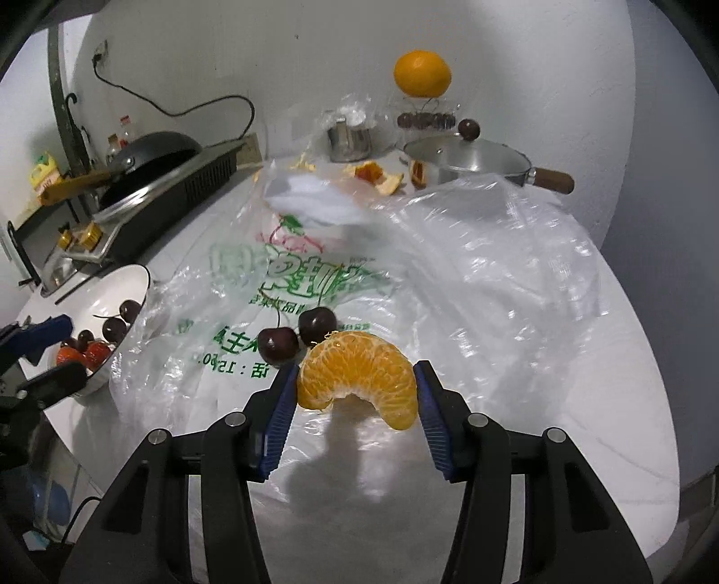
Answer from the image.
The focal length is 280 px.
- Tell me how far into the scene pixel column 298, row 134 sits, measured from the camera.
- 22.4 inches.
- In this image, is pixel column 438, row 111 over 10 inches away from the camera?
- Yes.
- For this photo, is pixel column 468, row 245 or pixel column 173, row 338 closer to the camera?
- Pixel column 468, row 245.
- What is the depth value of pixel column 205, row 223?
- 15.1 inches.
